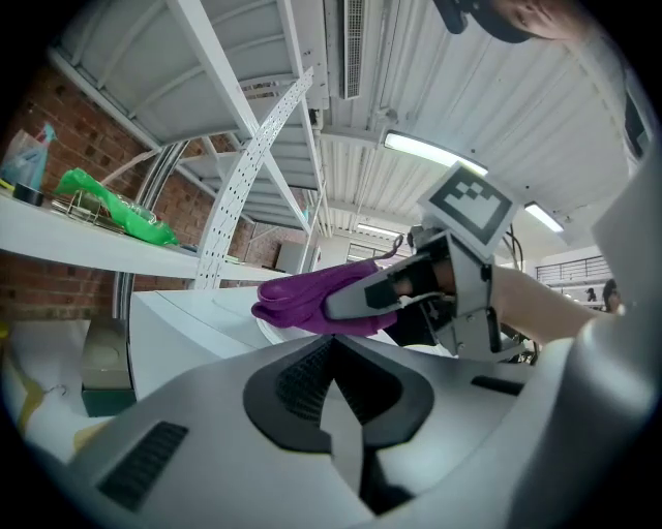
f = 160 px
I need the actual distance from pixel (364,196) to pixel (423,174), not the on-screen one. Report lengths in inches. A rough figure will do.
51 in
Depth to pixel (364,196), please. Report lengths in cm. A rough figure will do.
310 cm
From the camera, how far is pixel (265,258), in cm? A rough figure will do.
200 cm
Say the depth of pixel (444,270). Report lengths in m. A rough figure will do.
0.10 m
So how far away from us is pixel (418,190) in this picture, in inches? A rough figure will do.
95 in
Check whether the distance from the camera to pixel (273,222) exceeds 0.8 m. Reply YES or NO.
YES
